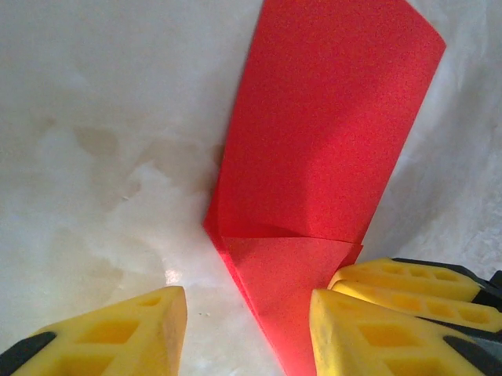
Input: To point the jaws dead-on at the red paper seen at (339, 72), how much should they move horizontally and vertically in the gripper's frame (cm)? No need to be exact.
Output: 3 centimetres to the right, 6 centimetres up
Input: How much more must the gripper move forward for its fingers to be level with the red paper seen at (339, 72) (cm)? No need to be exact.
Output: roughly 5 centimetres
